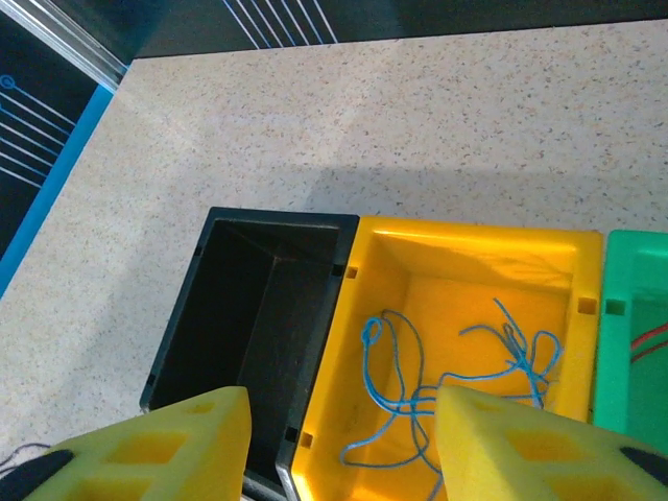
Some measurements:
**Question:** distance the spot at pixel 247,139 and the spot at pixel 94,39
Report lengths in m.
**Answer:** about 0.371 meters

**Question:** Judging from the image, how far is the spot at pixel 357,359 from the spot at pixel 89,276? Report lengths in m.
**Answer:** about 0.384 meters

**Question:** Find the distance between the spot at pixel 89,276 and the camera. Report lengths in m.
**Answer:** about 0.466 meters

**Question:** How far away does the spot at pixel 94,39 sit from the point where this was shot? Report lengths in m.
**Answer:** about 0.596 meters

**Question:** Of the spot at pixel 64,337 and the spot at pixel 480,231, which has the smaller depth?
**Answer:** the spot at pixel 480,231

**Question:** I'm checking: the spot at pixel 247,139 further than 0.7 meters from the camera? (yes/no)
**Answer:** no

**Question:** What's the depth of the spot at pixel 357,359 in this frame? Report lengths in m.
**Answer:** about 0.221 meters

